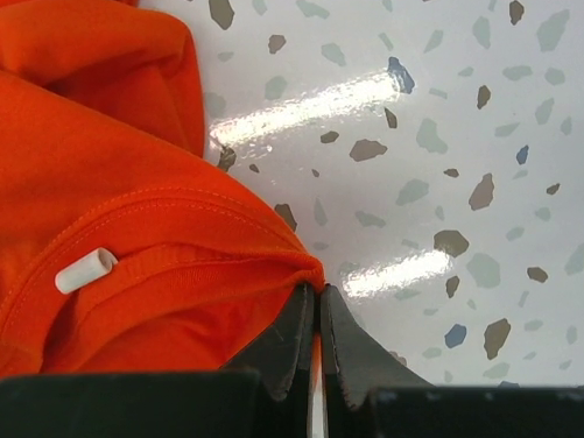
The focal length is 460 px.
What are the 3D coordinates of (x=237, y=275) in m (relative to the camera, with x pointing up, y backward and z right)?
(-0.022, -0.179, -0.021)

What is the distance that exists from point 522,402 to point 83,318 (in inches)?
8.00

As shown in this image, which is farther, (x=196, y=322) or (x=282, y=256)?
(x=196, y=322)

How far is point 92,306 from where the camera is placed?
0.649 feet

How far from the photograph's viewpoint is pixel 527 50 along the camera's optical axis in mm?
253

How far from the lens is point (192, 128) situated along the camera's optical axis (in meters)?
0.25

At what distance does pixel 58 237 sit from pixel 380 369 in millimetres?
157

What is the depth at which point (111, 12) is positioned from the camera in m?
0.21

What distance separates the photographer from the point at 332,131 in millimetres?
259

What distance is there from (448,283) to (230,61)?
6.99 inches

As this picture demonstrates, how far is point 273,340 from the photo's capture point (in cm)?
9.6

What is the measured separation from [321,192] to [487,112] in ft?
0.35

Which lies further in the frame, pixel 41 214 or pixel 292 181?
pixel 292 181

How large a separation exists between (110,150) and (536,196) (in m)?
0.23

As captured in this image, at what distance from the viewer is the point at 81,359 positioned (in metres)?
0.20

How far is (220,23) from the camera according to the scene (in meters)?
0.25

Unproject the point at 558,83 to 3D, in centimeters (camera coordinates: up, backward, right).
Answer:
(7.8, -25.4, 15.2)

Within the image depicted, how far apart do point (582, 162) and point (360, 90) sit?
0.14 metres

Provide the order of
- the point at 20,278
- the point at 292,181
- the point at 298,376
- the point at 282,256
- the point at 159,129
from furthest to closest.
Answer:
the point at 292,181
the point at 159,129
the point at 20,278
the point at 282,256
the point at 298,376

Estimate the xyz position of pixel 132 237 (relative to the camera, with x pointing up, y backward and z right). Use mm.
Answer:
(-7, -190, -64)

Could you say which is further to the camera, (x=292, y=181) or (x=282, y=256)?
(x=292, y=181)

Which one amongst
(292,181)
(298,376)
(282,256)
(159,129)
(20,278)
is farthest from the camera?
(292,181)

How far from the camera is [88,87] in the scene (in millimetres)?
221
